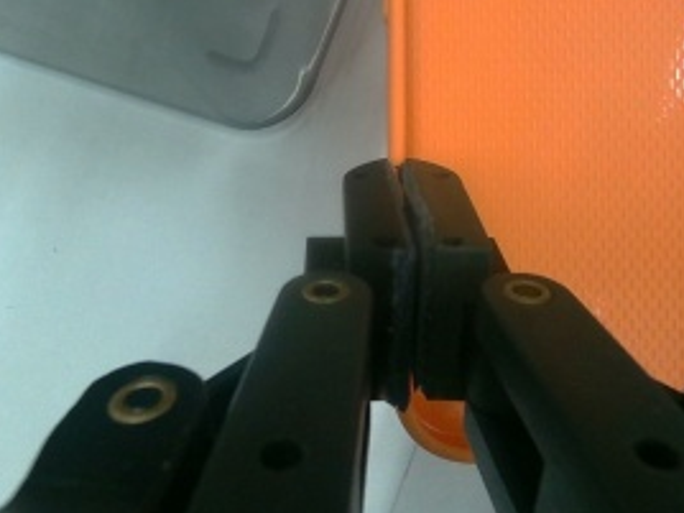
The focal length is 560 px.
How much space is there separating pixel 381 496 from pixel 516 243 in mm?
79

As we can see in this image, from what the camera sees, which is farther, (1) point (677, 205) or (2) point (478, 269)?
(1) point (677, 205)

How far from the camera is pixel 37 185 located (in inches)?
7.02

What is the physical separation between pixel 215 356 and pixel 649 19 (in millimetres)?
143

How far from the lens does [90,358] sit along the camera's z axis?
16.8 cm

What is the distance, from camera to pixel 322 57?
17.0 cm

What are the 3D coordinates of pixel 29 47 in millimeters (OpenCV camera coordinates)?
(-101, -68, 181)

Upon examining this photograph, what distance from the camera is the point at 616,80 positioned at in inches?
4.98

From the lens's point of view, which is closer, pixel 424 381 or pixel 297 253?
pixel 424 381

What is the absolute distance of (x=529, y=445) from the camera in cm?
7.0

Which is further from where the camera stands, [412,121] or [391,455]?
[391,455]

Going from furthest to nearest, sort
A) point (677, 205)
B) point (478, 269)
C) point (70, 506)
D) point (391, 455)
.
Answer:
point (391, 455)
point (677, 205)
point (478, 269)
point (70, 506)

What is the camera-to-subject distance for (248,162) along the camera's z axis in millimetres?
170

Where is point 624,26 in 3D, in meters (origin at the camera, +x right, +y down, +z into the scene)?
(0.066, -0.054, 0.127)

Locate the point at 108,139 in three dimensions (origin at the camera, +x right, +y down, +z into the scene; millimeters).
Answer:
(-74, -37, 177)

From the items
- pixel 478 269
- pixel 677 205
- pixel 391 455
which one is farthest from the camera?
pixel 391 455

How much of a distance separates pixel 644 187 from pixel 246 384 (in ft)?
0.350

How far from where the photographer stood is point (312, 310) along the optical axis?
0.074 meters

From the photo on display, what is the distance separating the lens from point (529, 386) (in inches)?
2.49

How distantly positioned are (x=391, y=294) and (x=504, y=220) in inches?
2.12

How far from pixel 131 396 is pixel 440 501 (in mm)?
113

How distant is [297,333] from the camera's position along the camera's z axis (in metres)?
0.069

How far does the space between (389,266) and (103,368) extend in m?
0.120
